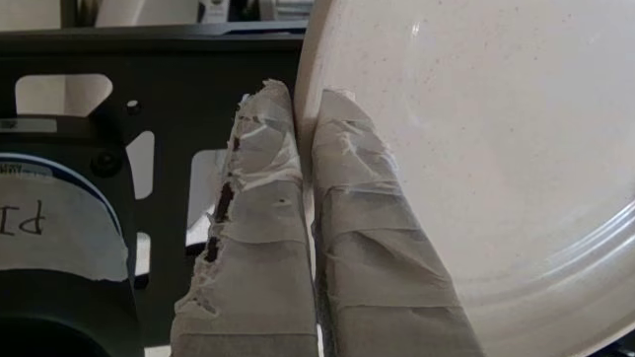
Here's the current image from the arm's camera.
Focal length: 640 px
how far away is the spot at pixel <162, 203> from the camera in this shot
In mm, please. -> I'd say 261 millimetres.
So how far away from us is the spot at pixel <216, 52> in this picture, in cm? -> It's roughly 23.4 centimetres from the lens.
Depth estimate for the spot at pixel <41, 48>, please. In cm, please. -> 20.8 centimetres, roughly.
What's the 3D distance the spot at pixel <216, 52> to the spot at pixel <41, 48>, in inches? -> About 2.4 inches apart.
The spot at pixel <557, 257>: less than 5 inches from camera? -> No
